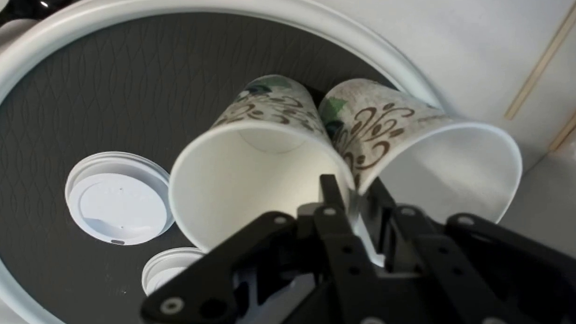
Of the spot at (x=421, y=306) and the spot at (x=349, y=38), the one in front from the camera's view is the spot at (x=421, y=306).
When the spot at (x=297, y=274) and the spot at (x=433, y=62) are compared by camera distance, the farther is the spot at (x=433, y=62).
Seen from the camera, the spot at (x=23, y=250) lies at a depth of 322 millimeters.
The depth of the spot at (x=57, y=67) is 238 millimeters.
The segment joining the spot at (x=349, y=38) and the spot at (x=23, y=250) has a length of 347 millimeters.
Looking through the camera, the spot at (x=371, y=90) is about 216 millimeters away.
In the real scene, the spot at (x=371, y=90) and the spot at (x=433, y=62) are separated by 94 millimeters, point to point.
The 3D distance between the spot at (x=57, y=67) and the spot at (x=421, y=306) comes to 267 millimeters.
